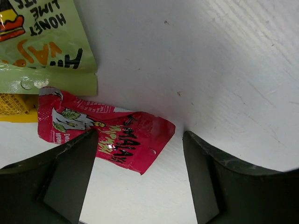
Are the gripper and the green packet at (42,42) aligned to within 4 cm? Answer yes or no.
no
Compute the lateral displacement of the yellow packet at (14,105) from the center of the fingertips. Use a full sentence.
Seen from the wrist camera, the yellow packet at (14,105) is offset from the fingertips by 8.8 cm left.
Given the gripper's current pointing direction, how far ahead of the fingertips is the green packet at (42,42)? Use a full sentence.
For the fingertips to be even with the green packet at (42,42), the arm must advance 1.0 cm.
